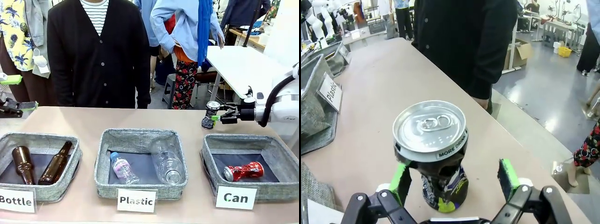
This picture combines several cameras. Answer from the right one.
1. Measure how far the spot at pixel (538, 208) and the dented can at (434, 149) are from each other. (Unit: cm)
7.8 cm.
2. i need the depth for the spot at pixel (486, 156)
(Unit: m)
0.247 m.
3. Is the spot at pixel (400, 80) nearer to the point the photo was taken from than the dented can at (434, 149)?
No.
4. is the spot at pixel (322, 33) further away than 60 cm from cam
Yes.
